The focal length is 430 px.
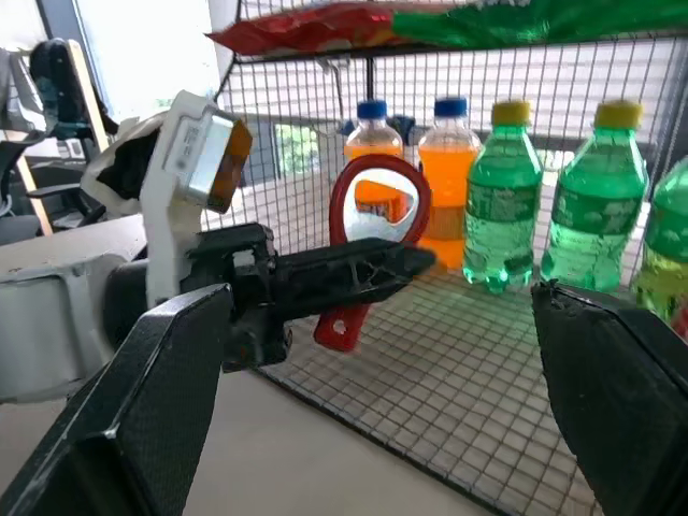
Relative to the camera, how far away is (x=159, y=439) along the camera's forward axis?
2.53 inches

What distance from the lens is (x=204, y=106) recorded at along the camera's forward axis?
0.162 meters

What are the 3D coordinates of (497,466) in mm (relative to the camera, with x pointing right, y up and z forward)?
(82, -106, 214)

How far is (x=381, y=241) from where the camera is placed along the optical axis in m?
0.204

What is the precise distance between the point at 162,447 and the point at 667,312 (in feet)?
1.134

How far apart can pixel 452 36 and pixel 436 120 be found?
181mm

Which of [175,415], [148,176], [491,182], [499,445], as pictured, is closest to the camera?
[175,415]

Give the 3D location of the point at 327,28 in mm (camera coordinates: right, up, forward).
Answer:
(-6, 135, 246)

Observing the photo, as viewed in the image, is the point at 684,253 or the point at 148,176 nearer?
the point at 148,176

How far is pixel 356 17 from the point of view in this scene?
0.238 metres

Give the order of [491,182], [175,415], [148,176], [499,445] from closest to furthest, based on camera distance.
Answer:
[175,415] → [148,176] → [499,445] → [491,182]

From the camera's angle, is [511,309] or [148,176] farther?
[511,309]

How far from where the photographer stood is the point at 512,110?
31.2 centimetres

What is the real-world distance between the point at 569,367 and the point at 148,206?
0.150 meters

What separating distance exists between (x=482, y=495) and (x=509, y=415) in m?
0.055

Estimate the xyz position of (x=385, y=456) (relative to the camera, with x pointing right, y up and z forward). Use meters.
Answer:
(0.026, -0.105, 0.223)

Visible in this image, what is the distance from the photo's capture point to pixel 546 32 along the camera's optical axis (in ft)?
0.555

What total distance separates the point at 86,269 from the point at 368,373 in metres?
0.178

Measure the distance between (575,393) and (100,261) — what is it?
6.98 inches

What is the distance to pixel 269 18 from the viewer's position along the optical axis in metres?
0.261

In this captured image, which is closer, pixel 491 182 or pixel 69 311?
pixel 69 311

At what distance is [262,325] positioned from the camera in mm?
189

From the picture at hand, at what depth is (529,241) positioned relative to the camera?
0.337 m
